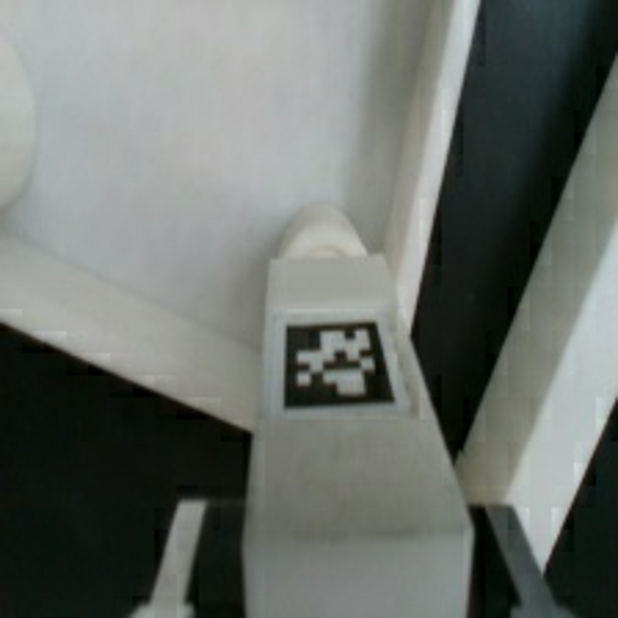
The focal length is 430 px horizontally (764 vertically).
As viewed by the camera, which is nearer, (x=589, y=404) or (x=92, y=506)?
(x=589, y=404)

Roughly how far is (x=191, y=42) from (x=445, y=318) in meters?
0.105

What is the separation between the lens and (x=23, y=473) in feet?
0.533

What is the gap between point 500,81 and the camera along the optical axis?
0.153 metres

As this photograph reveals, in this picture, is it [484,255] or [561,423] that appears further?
[484,255]

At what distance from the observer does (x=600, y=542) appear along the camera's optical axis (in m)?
0.181

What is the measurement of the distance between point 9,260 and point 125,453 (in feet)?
0.176

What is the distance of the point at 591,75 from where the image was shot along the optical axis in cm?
15.4

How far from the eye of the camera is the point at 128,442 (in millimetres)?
164

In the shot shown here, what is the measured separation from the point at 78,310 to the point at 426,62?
0.388ft

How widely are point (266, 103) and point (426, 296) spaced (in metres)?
0.070

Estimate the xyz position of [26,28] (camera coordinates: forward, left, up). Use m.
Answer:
(0.140, 0.093, 0.050)

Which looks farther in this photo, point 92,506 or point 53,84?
point 92,506

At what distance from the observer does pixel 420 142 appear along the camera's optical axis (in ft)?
0.437

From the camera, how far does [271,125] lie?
14.9 centimetres

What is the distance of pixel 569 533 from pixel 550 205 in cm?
7.8

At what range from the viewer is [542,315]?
15.1cm

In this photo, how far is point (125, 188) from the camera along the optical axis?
14.9 cm

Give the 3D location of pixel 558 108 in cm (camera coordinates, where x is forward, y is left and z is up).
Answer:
(15.6, -8.7, 3.9)

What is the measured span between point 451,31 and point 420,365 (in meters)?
0.071

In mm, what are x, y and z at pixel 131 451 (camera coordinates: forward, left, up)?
(164, 68, -31)
